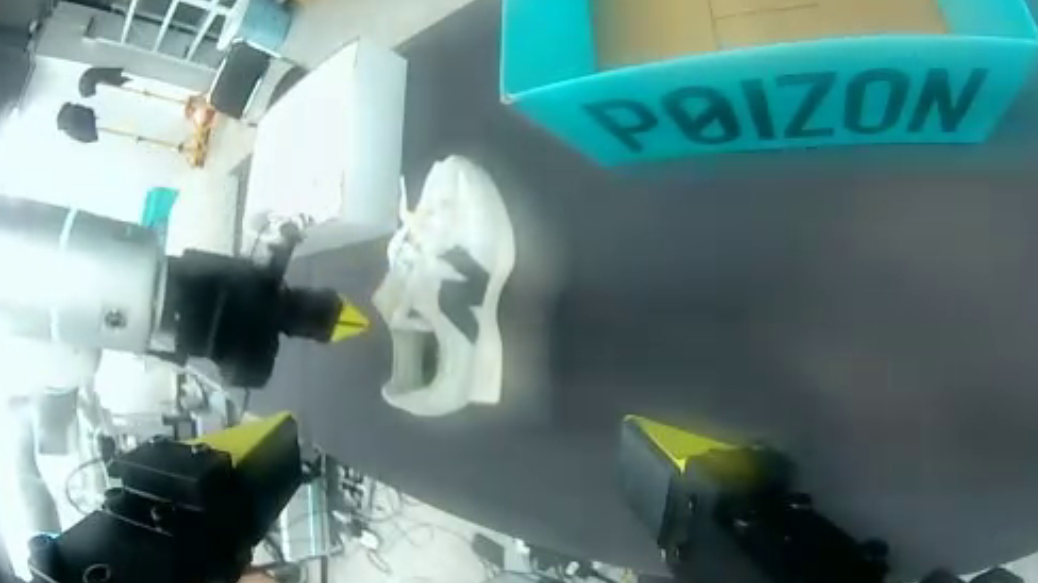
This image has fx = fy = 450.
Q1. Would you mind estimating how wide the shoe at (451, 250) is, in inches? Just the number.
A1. 5.0

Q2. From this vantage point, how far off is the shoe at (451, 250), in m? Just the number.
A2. 0.464

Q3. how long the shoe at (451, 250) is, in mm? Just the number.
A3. 283

